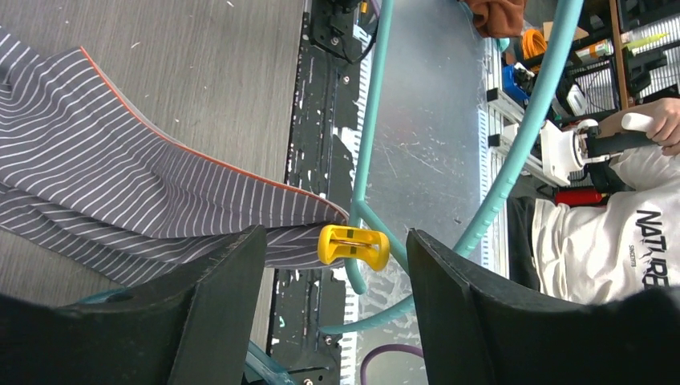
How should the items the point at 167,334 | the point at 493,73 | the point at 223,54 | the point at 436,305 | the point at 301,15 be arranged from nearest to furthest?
the point at 167,334 → the point at 436,305 → the point at 223,54 → the point at 301,15 → the point at 493,73

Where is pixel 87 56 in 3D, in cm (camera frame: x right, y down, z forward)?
(-21.7, -11.9, 29.5)

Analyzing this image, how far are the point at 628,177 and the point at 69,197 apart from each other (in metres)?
1.335

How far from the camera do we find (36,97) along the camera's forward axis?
27.1cm

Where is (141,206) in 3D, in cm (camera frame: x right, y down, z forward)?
(-17.5, 1.0, 30.4)

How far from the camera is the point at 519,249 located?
0.951m

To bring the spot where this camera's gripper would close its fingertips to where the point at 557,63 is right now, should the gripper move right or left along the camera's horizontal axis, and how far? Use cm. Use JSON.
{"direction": "right", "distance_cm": 8.2}

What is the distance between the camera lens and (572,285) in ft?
3.046

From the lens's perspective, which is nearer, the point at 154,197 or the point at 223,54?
the point at 154,197

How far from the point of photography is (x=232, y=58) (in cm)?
38.8

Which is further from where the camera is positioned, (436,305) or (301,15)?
(301,15)

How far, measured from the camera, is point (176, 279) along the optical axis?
0.285 feet

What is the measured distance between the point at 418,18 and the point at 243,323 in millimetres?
678

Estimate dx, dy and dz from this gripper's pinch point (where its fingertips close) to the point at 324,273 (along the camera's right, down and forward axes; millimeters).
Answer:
(-17, 79, 281)

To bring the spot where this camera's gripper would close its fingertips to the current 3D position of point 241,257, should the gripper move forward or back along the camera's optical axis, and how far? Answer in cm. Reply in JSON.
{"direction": "back", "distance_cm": 3.6}

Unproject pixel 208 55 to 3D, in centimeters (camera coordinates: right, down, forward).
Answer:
(-14.0, -14.9, 36.9)

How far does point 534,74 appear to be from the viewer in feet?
10.583

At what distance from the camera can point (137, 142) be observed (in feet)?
1.023

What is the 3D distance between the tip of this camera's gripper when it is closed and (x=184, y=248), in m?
0.203

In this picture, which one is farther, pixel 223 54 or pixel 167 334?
pixel 223 54

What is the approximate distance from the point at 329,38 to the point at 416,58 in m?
0.216

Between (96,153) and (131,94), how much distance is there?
64mm

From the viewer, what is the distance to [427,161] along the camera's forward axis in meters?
0.609

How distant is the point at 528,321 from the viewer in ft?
0.181

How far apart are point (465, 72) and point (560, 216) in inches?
22.27

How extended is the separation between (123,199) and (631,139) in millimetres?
1088

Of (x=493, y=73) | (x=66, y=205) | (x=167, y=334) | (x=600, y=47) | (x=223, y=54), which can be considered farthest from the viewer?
(x=600, y=47)
